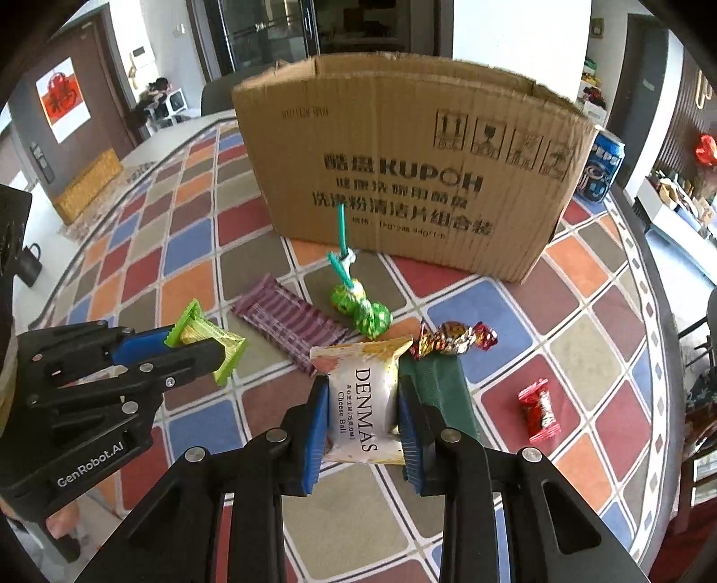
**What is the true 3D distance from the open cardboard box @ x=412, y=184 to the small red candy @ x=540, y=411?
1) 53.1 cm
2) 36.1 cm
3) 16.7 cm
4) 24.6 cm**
3

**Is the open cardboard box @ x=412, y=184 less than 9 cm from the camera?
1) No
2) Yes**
1

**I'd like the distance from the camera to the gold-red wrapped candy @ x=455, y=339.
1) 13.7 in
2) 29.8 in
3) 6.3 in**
3

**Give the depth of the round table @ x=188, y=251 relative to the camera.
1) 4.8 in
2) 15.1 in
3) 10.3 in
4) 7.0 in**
3

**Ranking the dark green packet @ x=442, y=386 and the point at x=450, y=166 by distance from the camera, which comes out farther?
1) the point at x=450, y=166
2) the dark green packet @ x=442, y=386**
2

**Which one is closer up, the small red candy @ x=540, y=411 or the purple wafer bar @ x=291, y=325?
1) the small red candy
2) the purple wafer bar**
1

